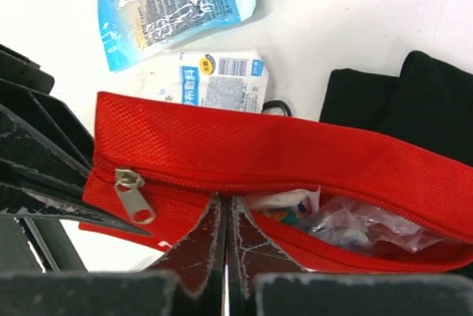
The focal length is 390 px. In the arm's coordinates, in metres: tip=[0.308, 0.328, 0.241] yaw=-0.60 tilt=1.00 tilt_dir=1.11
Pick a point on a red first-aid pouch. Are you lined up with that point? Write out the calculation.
Red first-aid pouch: at (188, 153)
Where the gripper would land if it went straight down: (279, 198)
Offset right in the picture ≈ -0.010 m
Offset up in the picture ≈ 0.016 m
Picture right, in the arm's axes = (cos(yaw), sin(yaw)) = (cos(-0.60), sin(-0.60)) = (0.825, -0.565)
Picture up, in the arm's axes = (-sin(yaw), cos(yaw)) = (0.565, 0.825)
Move = offset right × picture right + offset up × picture up = -0.010 × (0.825, -0.565) + 0.016 × (0.565, 0.825) = (0.001, 0.019) m
Goal = tip + move = (0.308, 0.328) + (0.001, 0.019) = (0.309, 0.347) m
Distance to move = √(0.001² + 0.019²) = 0.019 m
Lined up (within 0.02 m)? 0.019 < 0.02, so yes
